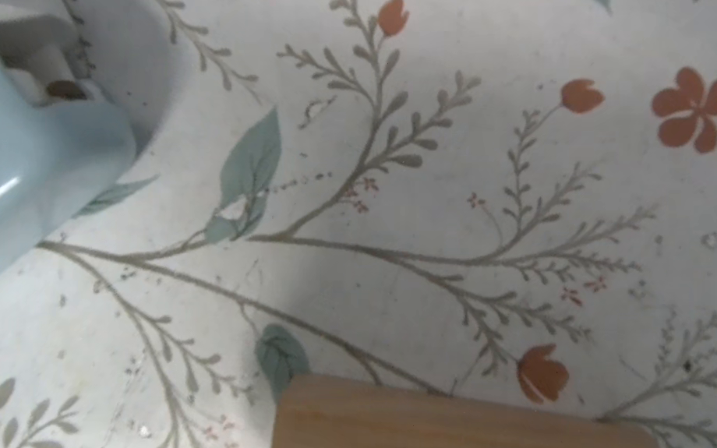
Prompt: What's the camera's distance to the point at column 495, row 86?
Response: 10.4 centimeters

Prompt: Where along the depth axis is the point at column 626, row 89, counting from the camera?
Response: 10.0 centimeters

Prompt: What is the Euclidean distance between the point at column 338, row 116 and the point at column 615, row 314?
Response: 7.0 centimeters

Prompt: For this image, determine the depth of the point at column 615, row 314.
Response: 10.5 centimeters

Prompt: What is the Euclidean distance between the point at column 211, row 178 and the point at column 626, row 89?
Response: 8.8 centimeters

